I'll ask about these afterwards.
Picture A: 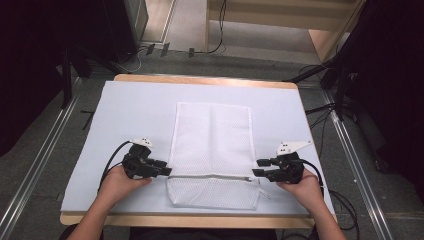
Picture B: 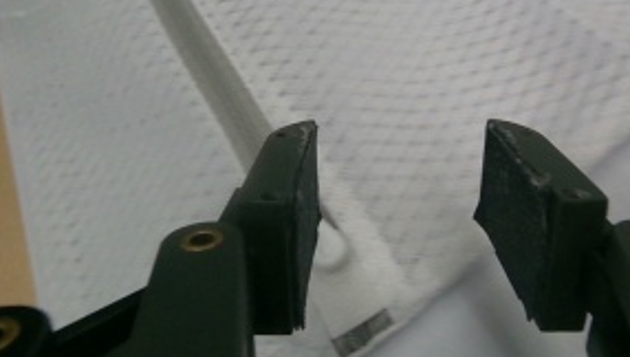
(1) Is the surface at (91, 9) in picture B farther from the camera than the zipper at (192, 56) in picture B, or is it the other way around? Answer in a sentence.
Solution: Between the zipper at (192, 56) in picture B and the surface at (91, 9) in picture B, the one that lies farther from the camera is the surface at (91, 9) in picture B.
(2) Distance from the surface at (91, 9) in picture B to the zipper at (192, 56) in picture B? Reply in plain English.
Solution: Straight-line distance, the zipper at (192, 56) in picture B to the surface at (91, 9) in picture B: 0.084 m.
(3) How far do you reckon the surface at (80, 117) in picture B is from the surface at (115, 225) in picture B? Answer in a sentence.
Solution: The segment joining the surface at (80, 117) in picture B and the surface at (115, 225) in picture B has a length of 0.064 m.
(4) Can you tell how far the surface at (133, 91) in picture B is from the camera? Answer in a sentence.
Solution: As far as I can tell, the surface at (133, 91) in picture B is 0.213 m from the camera.
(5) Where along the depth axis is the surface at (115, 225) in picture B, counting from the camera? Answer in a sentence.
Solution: Relative to the camera, the surface at (115, 225) in picture B sits at a depth of 0.183 m.
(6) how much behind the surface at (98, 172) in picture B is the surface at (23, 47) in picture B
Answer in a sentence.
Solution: The camera's distance to the surface at (23, 47) in picture B is greater than its distance to the surface at (98, 172) in picture B by 0.064 m.
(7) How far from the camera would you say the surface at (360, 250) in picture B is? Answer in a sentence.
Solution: Looking through the camera, the surface at (360, 250) in picture B is about 0.146 m away.
